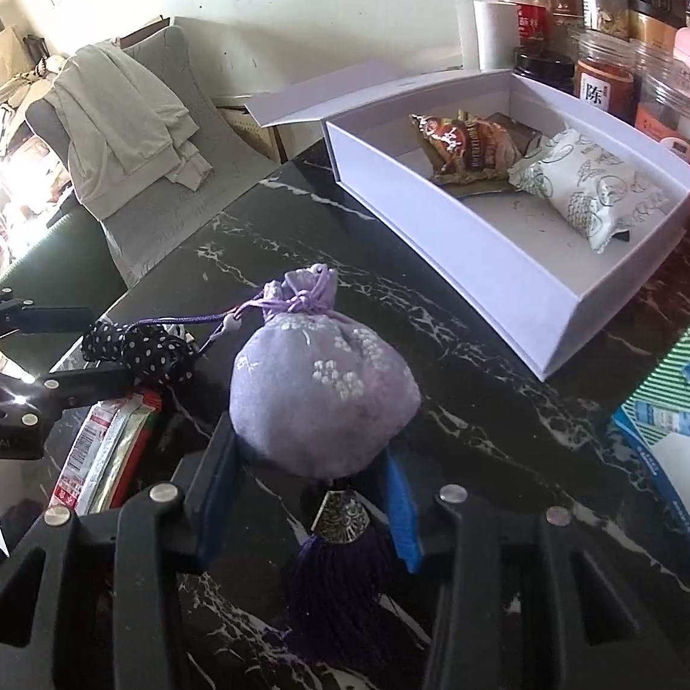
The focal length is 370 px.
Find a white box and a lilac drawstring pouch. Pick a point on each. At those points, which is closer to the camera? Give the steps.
White box: at (510, 255), depth ≈ 14.3 cm
Lilac drawstring pouch: at (323, 393), depth ≈ 10.2 cm
Depths: 10.2 < 14.3
Closer: lilac drawstring pouch
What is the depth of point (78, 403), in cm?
15.2
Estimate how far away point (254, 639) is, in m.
0.12
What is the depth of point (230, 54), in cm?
76.5
